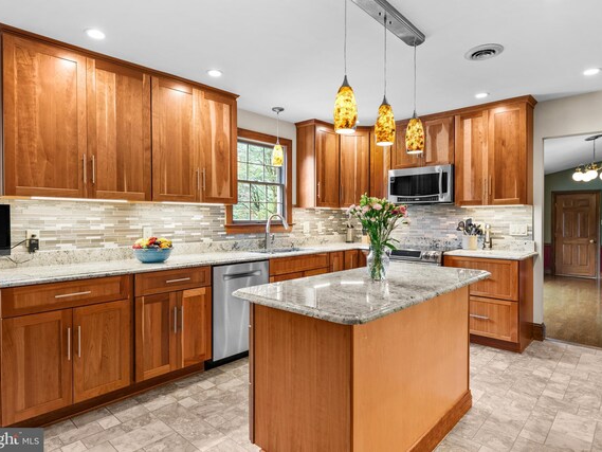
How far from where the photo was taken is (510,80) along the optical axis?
3.32 meters

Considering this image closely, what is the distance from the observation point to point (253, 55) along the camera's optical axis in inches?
113

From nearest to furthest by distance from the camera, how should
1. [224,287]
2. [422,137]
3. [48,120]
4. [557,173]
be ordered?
[422,137] < [48,120] < [224,287] < [557,173]

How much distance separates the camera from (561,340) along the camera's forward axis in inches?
155

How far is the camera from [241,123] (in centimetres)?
422

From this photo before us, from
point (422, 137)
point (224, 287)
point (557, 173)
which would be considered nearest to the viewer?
point (422, 137)

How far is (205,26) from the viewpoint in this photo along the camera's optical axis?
2439mm

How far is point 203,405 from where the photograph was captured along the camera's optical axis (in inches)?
102

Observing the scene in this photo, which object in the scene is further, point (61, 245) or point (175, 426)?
point (61, 245)

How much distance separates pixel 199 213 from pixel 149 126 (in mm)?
1023

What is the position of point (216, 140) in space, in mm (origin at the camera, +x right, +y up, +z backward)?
(-781, 792, -3543)

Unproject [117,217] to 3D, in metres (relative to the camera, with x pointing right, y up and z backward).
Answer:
(-1.52, 0.07, -3.20)

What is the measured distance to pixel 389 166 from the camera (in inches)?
191

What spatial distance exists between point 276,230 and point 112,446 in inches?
109

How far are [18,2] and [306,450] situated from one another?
2796 millimetres

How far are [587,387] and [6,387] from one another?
3853 mm

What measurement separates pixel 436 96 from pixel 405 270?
2.12m

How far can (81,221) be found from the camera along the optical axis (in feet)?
9.82

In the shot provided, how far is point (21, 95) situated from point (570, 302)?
6.95 m

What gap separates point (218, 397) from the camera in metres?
2.73

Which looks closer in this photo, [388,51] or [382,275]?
[382,275]

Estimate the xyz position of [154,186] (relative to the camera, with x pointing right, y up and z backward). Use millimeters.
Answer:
(-1178, 316, -3106)

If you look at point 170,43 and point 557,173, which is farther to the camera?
point 557,173
